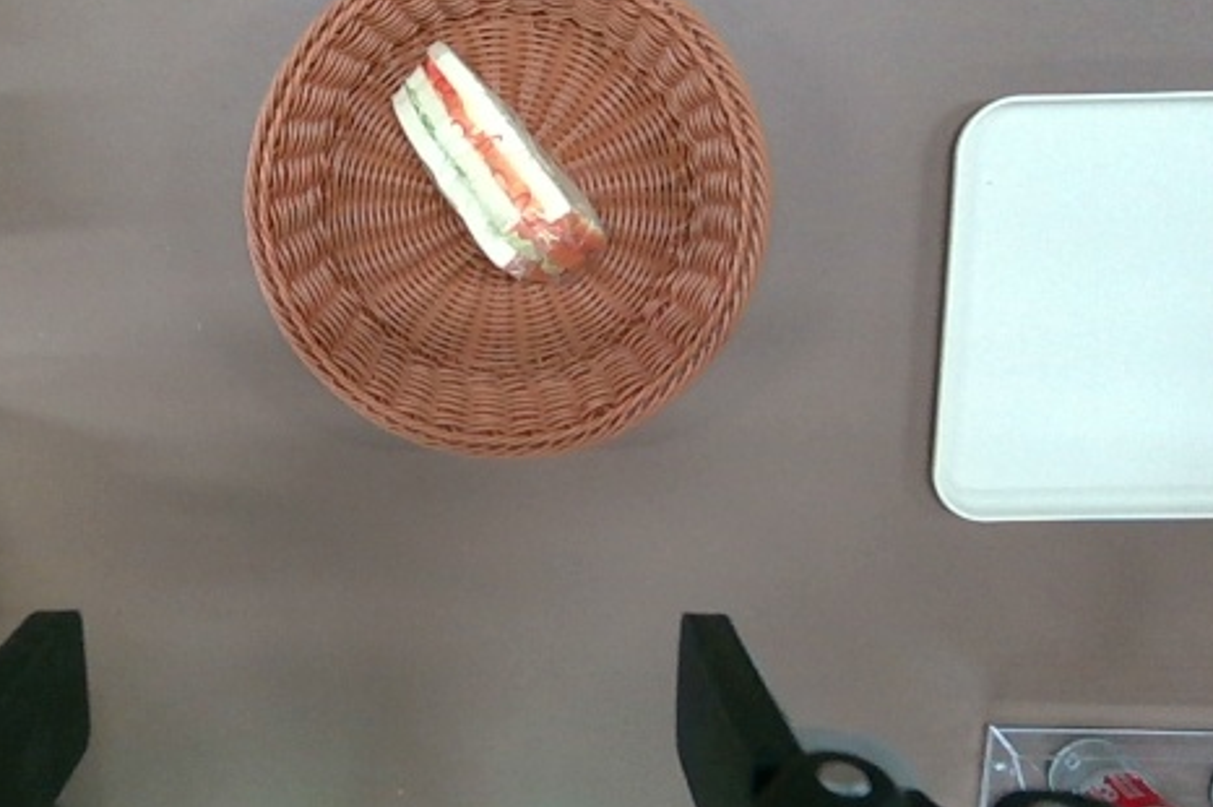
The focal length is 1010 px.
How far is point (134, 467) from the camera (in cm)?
66.6
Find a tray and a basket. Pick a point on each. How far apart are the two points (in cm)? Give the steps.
Tray: at (1115, 363), depth ≈ 62.2 cm
Basket: at (467, 357), depth ≈ 62.7 cm
Offset in the image plane ≈ 40.2 cm
Depth offset = 62.7 − 62.2 = 0.5 cm
Total distance = √(offset in the image plane² + depth offset²) = √(40.2² + 0.5²) = 40.2 cm
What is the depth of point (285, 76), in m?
0.558
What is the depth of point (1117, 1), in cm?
58.3
